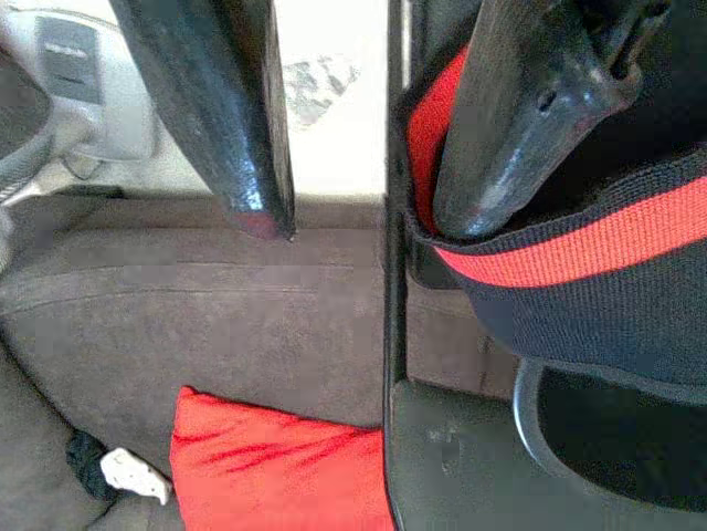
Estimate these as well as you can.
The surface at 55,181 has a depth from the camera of 32 in.
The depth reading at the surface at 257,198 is 3 in.
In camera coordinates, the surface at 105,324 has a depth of 23 in.
